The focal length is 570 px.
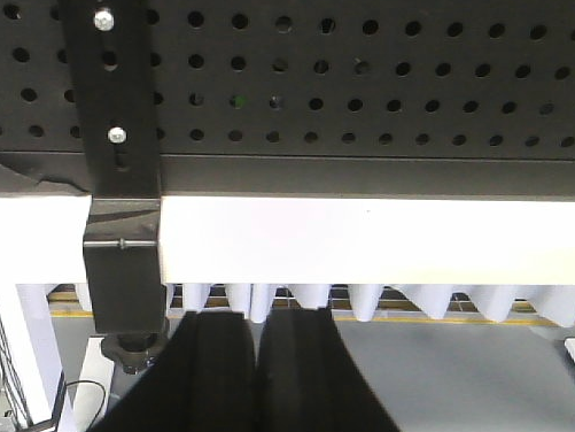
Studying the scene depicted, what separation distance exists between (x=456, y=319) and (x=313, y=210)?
121.4cm

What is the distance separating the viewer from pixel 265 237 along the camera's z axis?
251 mm

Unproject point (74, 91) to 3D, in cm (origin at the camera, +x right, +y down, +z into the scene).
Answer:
(-8.3, -4.8, 21.5)

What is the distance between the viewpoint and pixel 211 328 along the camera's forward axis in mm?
100

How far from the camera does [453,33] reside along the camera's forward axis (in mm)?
225

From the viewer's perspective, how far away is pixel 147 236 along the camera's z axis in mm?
232

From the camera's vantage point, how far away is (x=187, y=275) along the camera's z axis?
0.244 meters

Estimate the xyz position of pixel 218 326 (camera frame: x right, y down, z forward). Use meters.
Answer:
(-0.012, 0.020, 0.101)

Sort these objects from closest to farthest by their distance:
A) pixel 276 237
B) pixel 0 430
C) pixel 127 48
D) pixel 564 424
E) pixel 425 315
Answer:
pixel 127 48 → pixel 276 237 → pixel 0 430 → pixel 564 424 → pixel 425 315

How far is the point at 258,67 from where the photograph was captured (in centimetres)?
22.5

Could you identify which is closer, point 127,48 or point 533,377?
point 127,48

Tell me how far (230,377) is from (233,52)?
0.530ft

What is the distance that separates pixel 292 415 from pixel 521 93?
20.5cm

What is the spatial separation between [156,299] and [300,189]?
0.269 feet

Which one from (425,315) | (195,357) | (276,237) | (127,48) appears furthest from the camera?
(425,315)

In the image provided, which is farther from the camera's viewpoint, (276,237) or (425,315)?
(425,315)

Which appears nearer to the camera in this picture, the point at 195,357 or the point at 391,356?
the point at 195,357

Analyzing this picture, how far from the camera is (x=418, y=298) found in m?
1.331

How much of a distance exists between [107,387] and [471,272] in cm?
100.7

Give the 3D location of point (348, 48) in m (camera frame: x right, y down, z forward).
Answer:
(0.024, -0.066, 0.224)

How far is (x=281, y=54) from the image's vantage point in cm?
22.3

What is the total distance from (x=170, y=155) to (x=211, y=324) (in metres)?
0.155

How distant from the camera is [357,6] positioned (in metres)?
0.214
